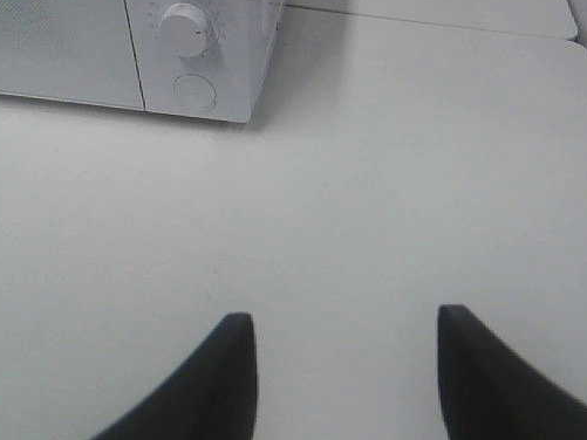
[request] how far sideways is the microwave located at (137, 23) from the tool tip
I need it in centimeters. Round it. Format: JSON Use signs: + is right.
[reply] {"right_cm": -15}
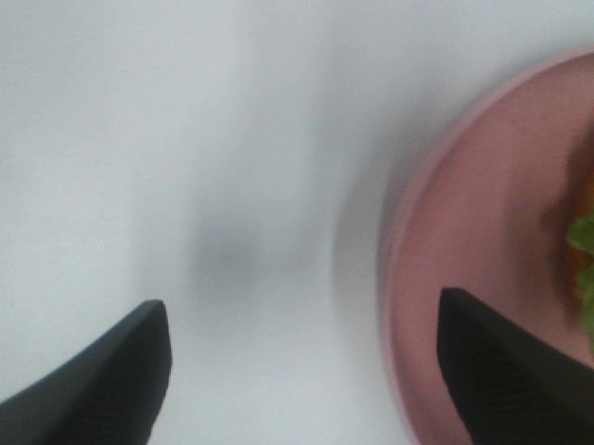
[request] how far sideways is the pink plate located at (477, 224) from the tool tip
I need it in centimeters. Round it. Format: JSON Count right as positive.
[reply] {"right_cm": 7}
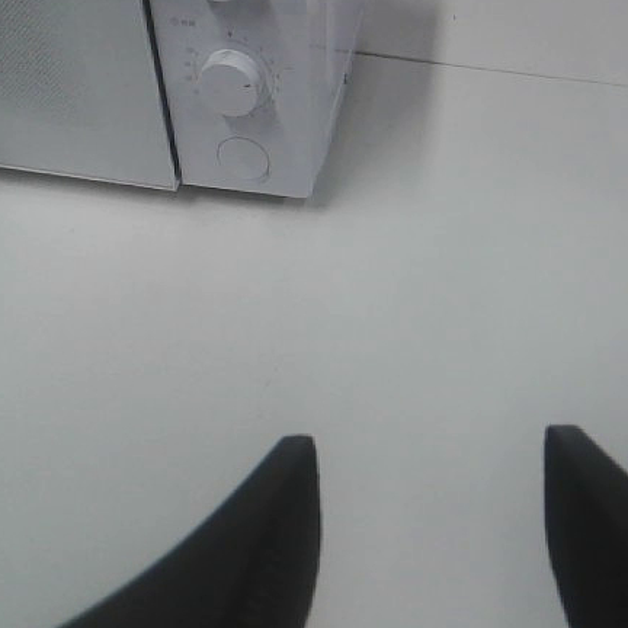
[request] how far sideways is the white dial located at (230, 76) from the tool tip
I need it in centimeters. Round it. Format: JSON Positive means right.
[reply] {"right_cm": -11}
